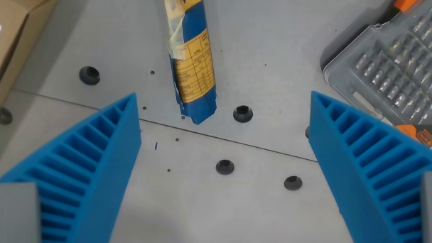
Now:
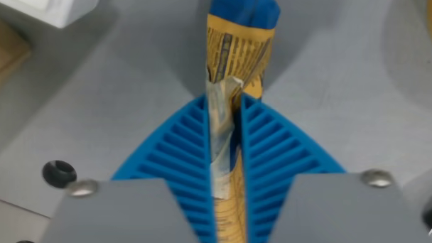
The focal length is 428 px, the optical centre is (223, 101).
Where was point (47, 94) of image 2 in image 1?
[72, 23]
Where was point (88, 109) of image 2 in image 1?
[98, 28]
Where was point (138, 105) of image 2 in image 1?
[126, 21]
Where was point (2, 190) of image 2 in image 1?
[58, 92]
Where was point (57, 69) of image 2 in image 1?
[75, 6]
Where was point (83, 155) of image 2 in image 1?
[101, 60]
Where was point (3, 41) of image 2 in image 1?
out of view
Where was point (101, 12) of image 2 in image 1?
out of view
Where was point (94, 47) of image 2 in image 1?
out of view
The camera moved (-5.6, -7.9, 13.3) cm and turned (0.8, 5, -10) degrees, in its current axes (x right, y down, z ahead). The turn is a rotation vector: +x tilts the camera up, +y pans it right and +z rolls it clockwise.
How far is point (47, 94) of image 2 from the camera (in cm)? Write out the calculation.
In image 1: (72, 23)
Lens distortion: small
With the camera's turn undone = (72, 23) rotated by (-0.8, -5, 10) degrees = (45, -3)
Parallax in y = -3 - 94 = -97 px
Pixels from centre = -3 - 101 = -104 px
Depth = (focal length * move down - pixels from centre * move ahead) / parallax = (428 * (-7.9) - (-104) * 13.3) / (-97) = (-3381.2 - (-1383.2)) / (-97) = -1998 / (-97) = 20.6 cm
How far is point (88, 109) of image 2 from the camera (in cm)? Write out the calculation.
In image 1: (98, 28)
Lens distortion: small
With the camera's turn undone = (98, 28) rotated by (-0.8, -5, 10) degrees = (72, 8)
Parallax in y = 8 - 109 = -101 px
Pixels from centre = 8 - 101 = -93 px
Depth = (focal length * move down - pixels from centre * move ahead) / parallax = (428 * (-7.9) - (-93) * 13.3) / (-101) = (-3381.2 - (-1236.9)) / (-101) = -2144.3 / (-101) = 21.2 cm
